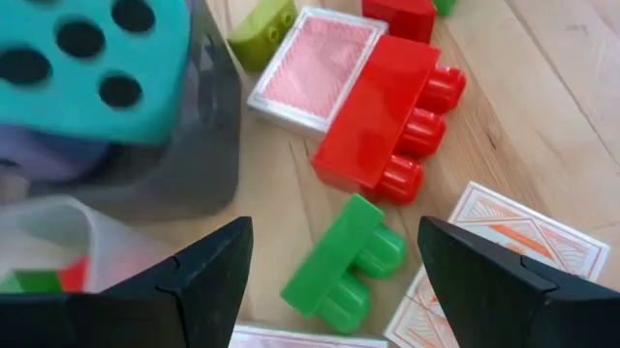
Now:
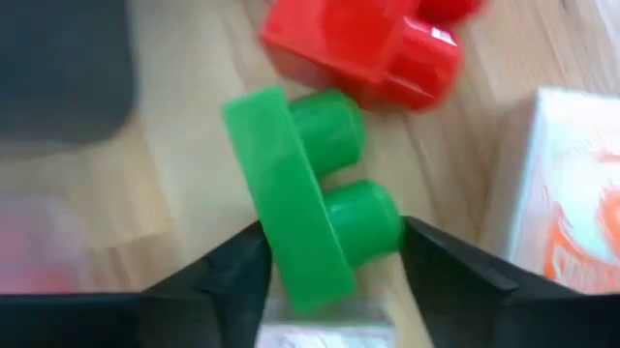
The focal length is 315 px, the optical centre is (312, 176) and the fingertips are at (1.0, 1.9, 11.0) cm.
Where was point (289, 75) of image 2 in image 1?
[327, 183]
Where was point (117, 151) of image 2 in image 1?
[220, 220]
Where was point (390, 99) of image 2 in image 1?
[384, 196]
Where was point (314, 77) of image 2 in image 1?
[342, 184]
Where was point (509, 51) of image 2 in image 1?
[462, 171]
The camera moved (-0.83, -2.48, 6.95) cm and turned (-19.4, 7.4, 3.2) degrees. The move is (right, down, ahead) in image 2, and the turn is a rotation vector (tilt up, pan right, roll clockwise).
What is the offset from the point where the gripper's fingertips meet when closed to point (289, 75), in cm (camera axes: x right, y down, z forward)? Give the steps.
Match in image 1: (327, 183)
Lens distortion: small
Corrected for the turn = (327, 183) rotated by (19.4, -7.4, -3.2) degrees = (283, 73)
Disparity in x = 283 - 289 = -6 px, too small to triangulate
Depth: about 11.1 cm
Right of the camera = (x - centre x) * depth / focal length = (289 - 312) * 11.1 / 315 = -0.8 cm
Down from the camera = (y - centre y) * depth / focal length = (75 - 176) * 11.1 / 315 = -3.6 cm
Offset = (right, down, depth) - fingertips = (-0.8, -3.6, 11.1) - (1.0, 1.9, 11.0) = (-1.8, -5.5, 0.1) cm
Between the fingers? no
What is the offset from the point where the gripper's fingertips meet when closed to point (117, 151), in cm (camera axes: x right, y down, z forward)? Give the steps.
Match in image 1: (220, 220)
Lens distortion: small
Corrected for the turn = (220, 220) rotated by (19.4, -7.4, -3.2) degrees = (172, 118)
Disparity in x = 172 - 117 = 55 px
Pixels from centre = 172 - 312 = -140 px
Depth = (focal length * move right - pixels from centre * move ahead) / disparity = (315 * (-0.83) - (-140) * 6.95) / 55 = (-261.45 - (-973)) / 55 = 711.55 / 55 = 12.9 cm
Right of the camera = (x - centre x) * depth / focal length = (117 - 312) * 12.9 / 315 = -8.0 cm
Down from the camera = (y - centre y) * depth / focal length = (151 - 176) * 12.9 / 315 = -1.0 cm
Offset = (right, down, depth) - fingertips = (-8.0, -1.0, 12.9) - (1.0, 1.9, 11.0) = (-9.0, -2.9, 1.9) cm
Between the fingers? no
